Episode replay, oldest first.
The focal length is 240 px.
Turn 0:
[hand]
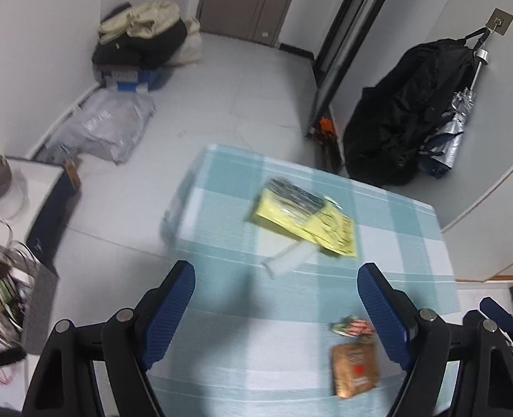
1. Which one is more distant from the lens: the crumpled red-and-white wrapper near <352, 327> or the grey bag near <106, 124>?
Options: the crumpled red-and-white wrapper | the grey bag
the grey bag
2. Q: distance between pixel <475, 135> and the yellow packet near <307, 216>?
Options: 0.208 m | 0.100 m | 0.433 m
0.433 m
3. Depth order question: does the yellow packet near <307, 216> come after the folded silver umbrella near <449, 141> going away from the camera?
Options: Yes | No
No
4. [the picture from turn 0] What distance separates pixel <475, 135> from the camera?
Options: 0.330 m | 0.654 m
0.330 m
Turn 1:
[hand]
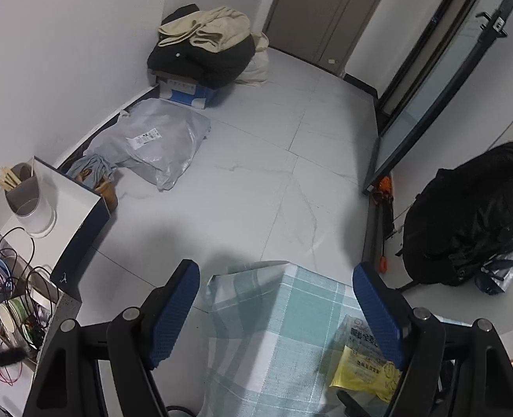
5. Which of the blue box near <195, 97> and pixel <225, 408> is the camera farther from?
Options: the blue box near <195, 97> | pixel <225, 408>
the blue box near <195, 97>
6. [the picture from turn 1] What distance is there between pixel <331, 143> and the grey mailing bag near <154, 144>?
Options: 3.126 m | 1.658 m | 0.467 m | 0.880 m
0.880 m
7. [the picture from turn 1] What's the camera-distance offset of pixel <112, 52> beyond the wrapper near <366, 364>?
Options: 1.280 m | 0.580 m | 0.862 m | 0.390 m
0.390 m
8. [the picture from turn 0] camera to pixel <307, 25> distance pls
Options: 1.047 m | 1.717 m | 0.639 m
1.717 m
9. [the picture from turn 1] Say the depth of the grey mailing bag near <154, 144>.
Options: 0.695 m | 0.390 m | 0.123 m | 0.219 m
0.695 m
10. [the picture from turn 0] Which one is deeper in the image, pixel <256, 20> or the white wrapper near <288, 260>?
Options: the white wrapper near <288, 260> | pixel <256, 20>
pixel <256, 20>
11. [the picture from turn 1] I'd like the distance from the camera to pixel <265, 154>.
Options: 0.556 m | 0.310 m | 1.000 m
1.000 m
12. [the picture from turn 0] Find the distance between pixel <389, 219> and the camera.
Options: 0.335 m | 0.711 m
0.335 m
